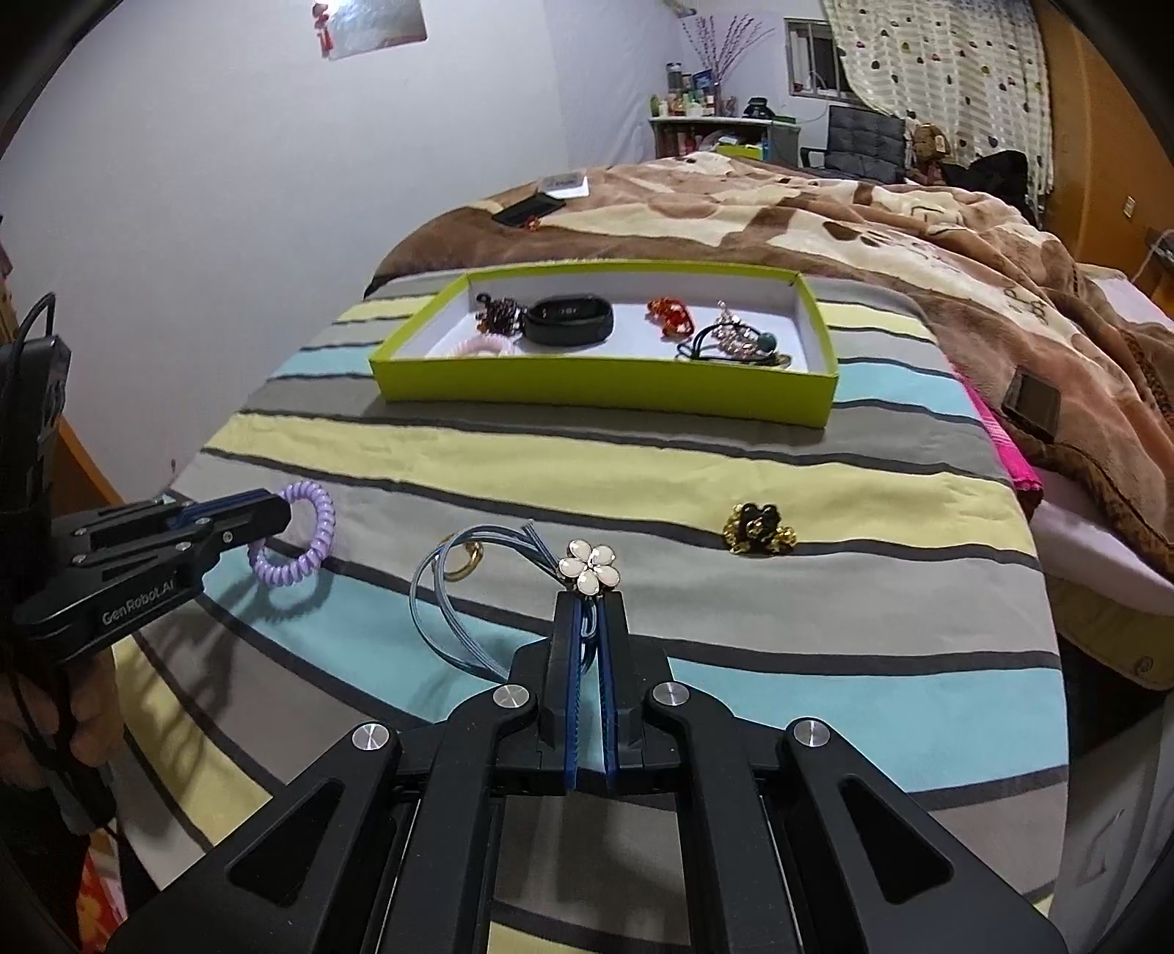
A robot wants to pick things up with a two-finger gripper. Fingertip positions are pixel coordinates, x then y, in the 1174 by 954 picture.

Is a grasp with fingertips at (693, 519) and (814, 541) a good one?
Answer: Yes

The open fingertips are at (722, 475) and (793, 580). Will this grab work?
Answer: No

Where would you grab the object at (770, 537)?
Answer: [[690, 545], [815, 508]]

